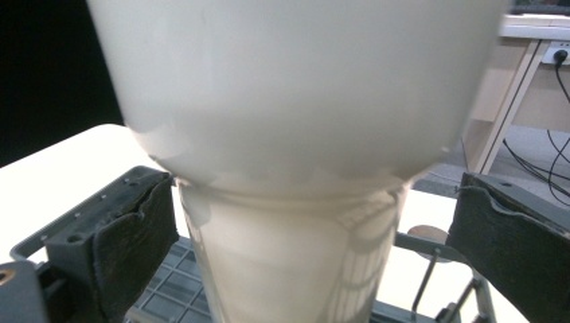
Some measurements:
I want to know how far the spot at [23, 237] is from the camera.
Roughly 30.6 cm from the viewpoint.
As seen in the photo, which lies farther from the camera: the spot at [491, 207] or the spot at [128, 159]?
The spot at [128, 159] is further away.
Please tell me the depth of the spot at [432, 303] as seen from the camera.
Around 24.0 cm.
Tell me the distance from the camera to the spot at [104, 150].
I'd estimate 45.4 cm.
